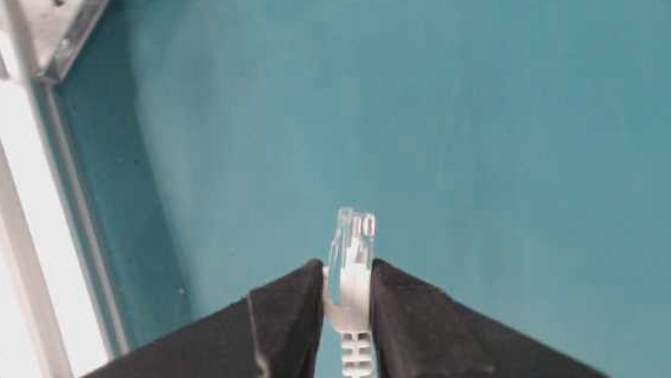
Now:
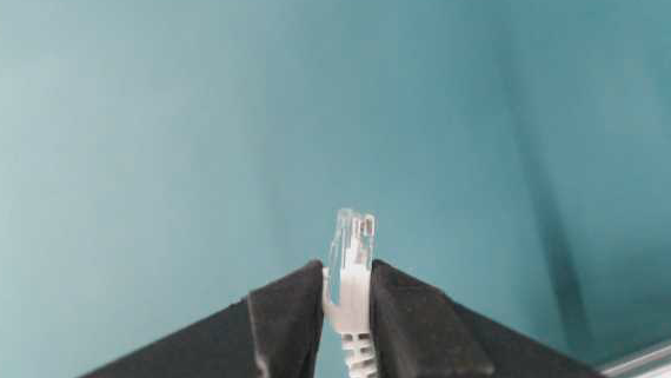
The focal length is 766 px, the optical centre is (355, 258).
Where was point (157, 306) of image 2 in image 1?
out of view
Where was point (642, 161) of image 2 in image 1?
out of view
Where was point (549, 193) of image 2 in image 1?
out of view
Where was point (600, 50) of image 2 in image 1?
out of view
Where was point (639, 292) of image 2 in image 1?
out of view
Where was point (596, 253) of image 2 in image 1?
out of view
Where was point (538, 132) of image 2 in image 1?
out of view
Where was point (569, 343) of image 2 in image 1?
out of view
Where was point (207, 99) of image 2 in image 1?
out of view
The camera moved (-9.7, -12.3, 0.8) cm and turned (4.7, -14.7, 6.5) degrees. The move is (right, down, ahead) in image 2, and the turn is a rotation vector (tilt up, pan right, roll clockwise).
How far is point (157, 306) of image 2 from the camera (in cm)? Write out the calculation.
Match in image 1: out of view, so can't triangulate
Estimated depth ≈ 24.7 cm
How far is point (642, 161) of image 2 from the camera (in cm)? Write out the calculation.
Match in image 1: out of view, so can't triangulate
Estimated depth ≈ 22.8 cm
